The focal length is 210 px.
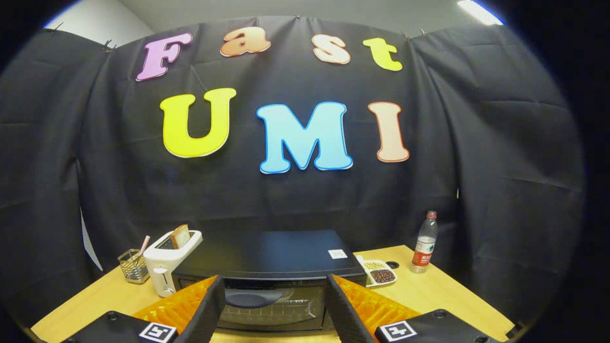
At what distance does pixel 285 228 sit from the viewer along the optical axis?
782 mm

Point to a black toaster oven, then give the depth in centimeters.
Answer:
[272, 260], 34.4 centimeters

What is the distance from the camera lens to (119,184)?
2.201ft

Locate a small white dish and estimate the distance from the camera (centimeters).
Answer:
(378, 273), 50.0 centimeters

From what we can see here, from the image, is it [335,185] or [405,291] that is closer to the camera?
[405,291]

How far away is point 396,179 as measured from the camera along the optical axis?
886 mm

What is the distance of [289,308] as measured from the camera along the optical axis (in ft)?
0.922

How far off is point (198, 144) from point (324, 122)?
20.11 inches

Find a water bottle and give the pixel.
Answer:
(425, 242)

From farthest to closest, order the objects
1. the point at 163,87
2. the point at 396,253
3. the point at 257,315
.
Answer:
the point at 163,87 > the point at 396,253 > the point at 257,315

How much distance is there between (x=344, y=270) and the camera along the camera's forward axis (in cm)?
31.0

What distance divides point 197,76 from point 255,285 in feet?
3.186

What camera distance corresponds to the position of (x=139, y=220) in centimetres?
67.6

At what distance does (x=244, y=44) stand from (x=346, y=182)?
2.996ft

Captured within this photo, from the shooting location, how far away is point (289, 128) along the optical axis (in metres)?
0.825

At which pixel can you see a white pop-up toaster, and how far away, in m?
[170, 257], 0.342 m

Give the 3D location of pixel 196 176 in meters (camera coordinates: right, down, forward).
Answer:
(-0.414, 0.011, 0.747)

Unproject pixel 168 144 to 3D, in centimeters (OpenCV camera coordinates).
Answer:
(-54.7, -14.6, 73.5)

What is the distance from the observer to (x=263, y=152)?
0.801 m

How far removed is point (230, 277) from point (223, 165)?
0.579m

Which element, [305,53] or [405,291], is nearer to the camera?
[405,291]

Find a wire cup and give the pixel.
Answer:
(134, 266)
